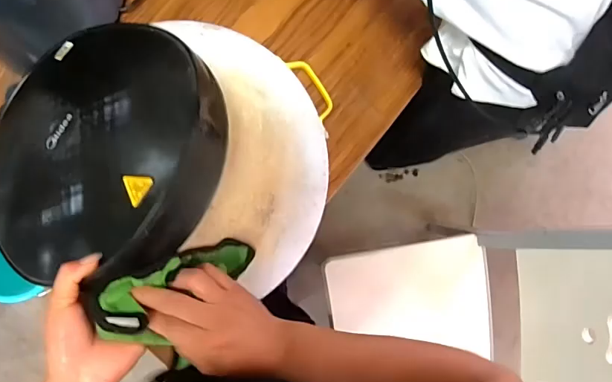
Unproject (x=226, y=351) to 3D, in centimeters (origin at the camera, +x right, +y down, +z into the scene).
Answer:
(-6.3, 13.5, 36.6)

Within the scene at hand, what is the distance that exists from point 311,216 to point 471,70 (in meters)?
0.28

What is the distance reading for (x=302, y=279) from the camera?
1322 mm

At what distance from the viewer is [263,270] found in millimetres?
578

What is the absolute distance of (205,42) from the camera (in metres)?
0.58

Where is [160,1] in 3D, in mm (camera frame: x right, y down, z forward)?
(-204, -292, 627)

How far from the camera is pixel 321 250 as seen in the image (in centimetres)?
139.7

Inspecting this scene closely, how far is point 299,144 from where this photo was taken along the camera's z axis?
59.5 centimetres

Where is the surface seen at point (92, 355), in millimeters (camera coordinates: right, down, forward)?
(-162, 130, 311)

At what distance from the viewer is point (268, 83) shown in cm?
60.0

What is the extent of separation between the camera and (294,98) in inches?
23.69

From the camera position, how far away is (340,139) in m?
0.64

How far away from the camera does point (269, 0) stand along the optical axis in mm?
646
